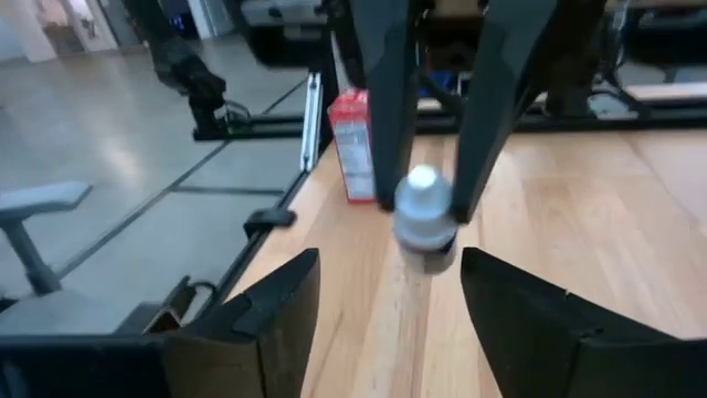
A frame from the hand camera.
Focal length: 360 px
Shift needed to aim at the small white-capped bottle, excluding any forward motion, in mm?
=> right by 7 / up by 20
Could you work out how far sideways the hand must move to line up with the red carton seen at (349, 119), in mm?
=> left by 16
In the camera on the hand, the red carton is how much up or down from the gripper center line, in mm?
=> up by 4
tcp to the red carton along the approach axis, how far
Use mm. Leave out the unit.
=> 283
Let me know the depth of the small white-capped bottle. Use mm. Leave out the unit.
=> 85
